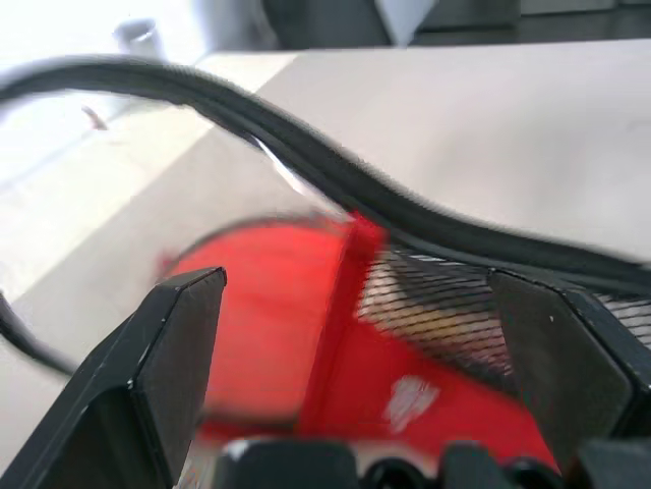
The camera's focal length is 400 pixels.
- which is deeper the spot at (193, 32) or the spot at (557, 346)
A) the spot at (557, 346)
B) the spot at (193, 32)
- B
- What's the camera depth reading for the spot at (138, 409)?
A) 6.1 cm
B) 3.4 cm
- A
- Depth of the spot at (499, 308) from the viewer?
A) 20.3 cm
B) 10.0 cm
- B
- I want to know how far the spot at (177, 452) is from the camera.
A) 7.0 cm
B) 13.2 cm
C) 24.8 cm
- A
- Where along the depth axis is the spot at (139, 425), counting from the camera?
A) 6.2 cm
B) 3.4 cm
- A
